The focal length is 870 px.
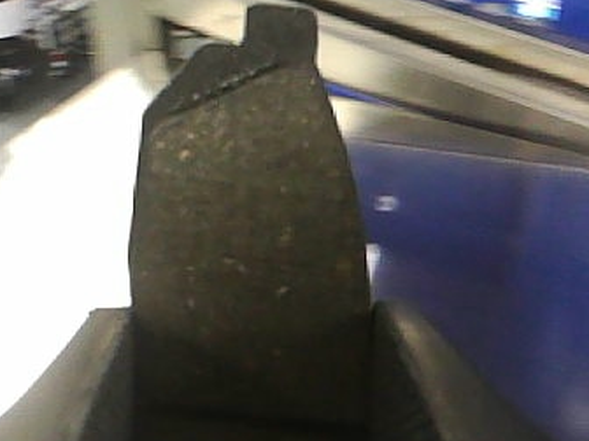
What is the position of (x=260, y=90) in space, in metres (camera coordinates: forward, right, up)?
(0.117, -0.005, 0.018)

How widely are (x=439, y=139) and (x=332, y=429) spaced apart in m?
0.544

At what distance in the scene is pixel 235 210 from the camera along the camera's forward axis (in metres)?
0.118

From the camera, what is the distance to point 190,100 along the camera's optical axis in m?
0.115

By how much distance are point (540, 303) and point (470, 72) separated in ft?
0.740

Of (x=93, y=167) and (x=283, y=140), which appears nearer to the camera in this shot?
(x=283, y=140)

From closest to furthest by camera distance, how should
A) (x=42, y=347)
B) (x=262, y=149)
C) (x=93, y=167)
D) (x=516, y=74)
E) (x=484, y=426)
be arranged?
(x=484, y=426), (x=262, y=149), (x=42, y=347), (x=93, y=167), (x=516, y=74)

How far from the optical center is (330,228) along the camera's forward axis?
0.391 feet

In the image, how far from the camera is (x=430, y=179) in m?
0.607

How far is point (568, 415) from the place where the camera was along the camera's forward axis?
444 mm

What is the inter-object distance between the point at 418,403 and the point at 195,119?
4.6 cm

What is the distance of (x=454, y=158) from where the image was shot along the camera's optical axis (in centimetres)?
62.7

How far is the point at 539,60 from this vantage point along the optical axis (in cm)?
66.7

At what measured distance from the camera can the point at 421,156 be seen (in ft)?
2.062

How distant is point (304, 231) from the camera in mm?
119

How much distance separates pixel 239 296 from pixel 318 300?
11mm

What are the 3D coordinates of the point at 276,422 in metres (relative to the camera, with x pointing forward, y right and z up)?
(0.123, -0.003, -0.028)

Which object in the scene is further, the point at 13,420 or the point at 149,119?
the point at 149,119

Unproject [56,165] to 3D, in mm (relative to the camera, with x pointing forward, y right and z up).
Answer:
(601, -167, 39)

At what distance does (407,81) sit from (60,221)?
0.967ft

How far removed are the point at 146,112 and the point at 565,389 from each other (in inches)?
15.18

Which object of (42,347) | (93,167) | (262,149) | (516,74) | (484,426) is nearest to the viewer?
(484,426)
